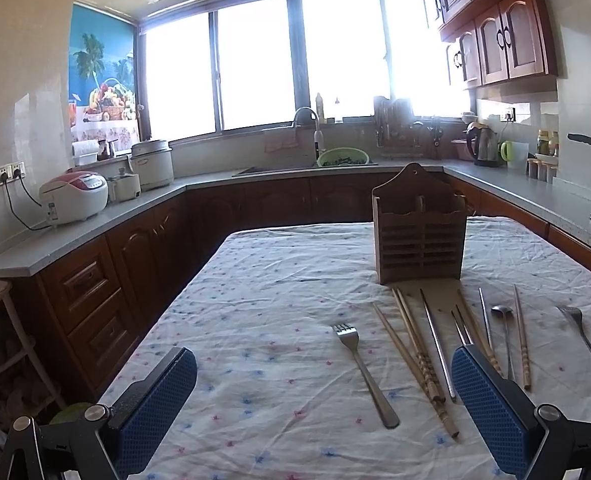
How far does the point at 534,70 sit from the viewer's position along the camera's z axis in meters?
0.822

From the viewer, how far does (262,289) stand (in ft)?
1.652

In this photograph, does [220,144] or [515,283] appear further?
[220,144]

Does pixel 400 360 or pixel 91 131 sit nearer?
pixel 400 360

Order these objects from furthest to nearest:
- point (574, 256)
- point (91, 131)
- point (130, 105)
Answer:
point (130, 105) > point (91, 131) > point (574, 256)

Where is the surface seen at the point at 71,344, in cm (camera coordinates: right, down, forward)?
(-75.2, 32.4, 78.6)

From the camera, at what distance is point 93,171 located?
1.554 metres

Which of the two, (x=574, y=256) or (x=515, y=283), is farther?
(x=574, y=256)

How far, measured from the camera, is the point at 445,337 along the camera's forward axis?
1.081 feet

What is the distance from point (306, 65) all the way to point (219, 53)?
71.7 centimetres

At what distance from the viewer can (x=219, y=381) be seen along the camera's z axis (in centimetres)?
30.6

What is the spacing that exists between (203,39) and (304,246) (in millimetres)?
2289

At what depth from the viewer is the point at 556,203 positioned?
0.664m

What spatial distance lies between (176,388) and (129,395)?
19mm

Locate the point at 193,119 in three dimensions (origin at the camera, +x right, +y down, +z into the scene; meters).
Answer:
(-0.837, -0.978, 2.290)

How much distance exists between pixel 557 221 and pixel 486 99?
5.562 feet

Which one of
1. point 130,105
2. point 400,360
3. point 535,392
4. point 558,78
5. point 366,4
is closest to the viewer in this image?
point 535,392

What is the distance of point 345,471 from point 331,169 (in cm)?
148.6

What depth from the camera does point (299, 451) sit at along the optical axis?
216 millimetres

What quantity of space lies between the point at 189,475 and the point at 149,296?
1.245m

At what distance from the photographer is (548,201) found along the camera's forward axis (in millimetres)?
699

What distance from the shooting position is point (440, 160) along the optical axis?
5.893 feet

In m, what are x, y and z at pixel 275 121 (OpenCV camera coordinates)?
(-0.161, -0.896, 2.240)
